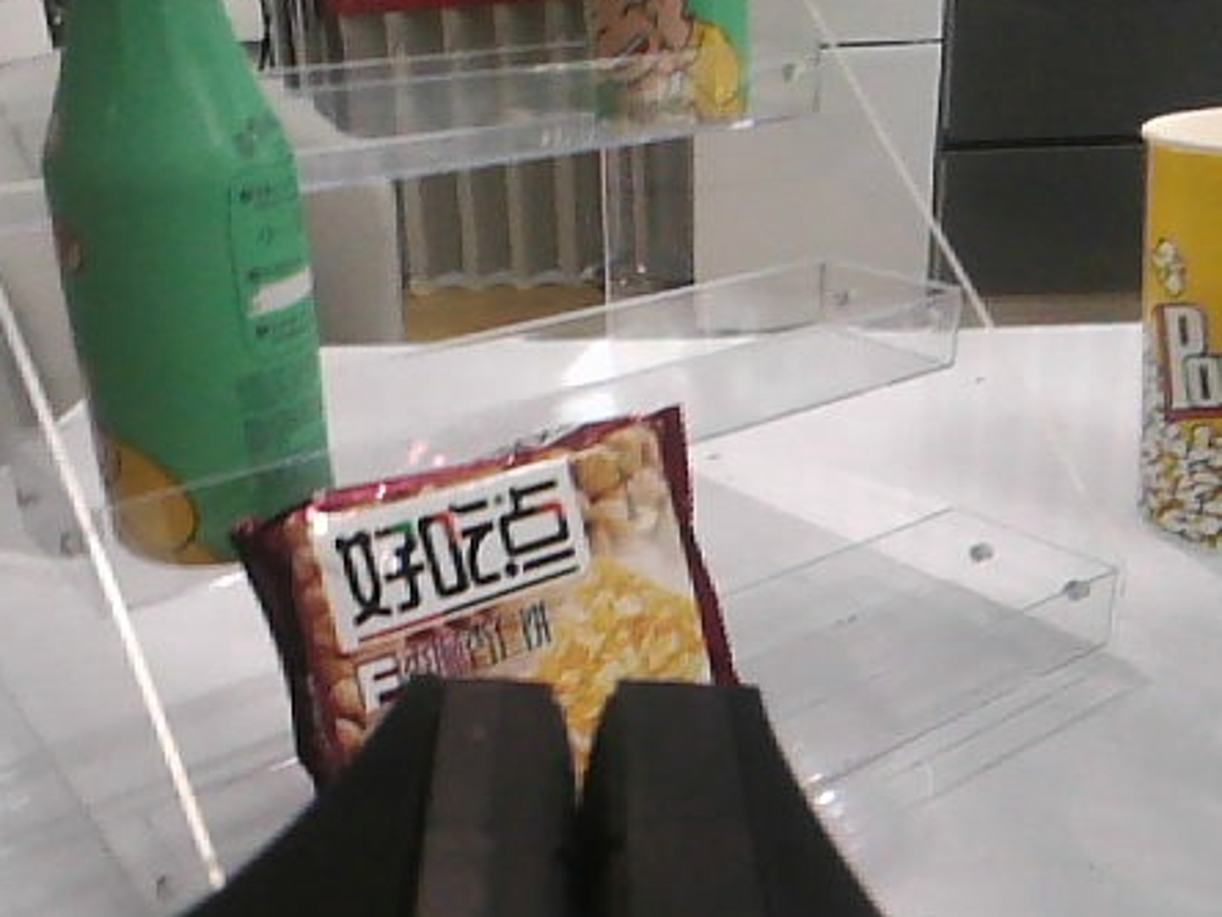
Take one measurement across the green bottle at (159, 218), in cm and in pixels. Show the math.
Real size ~ 6.3 cm
Edges: (57, 236), (298, 195)
Size in pixels = sqrt((298 - 57)**2 + (236 - 195)**2) = 244 px
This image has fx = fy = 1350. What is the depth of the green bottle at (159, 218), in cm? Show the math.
Distance = focal length * real size / size in pixels = 1350 * 6.3 / 244 = 34.9 cm
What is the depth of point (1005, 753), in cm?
45.8
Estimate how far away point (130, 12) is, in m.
0.338
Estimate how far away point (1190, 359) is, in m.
0.566
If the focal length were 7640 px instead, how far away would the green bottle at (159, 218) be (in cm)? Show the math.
Distance = focal length * real size / size in pixels = 7640 * 6.3 / 244 = 197.3 cm
